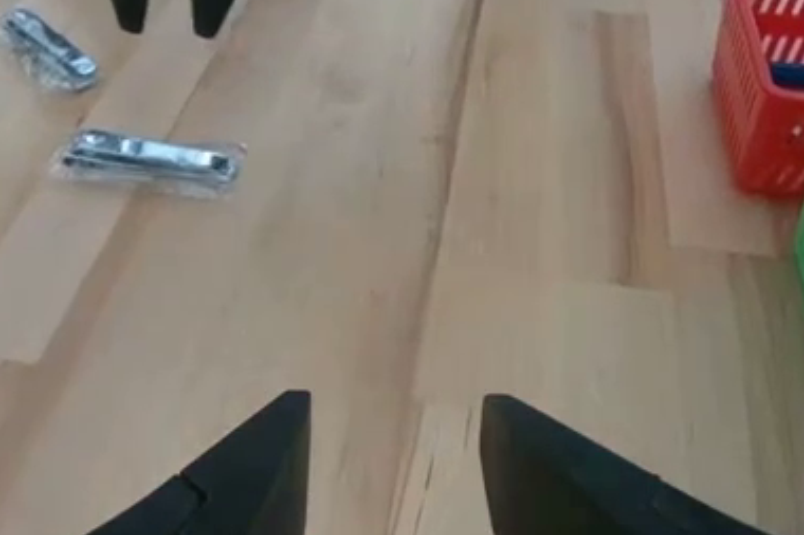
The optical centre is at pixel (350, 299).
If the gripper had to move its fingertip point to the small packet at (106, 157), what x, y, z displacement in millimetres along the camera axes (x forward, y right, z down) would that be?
(203, -118, -84)
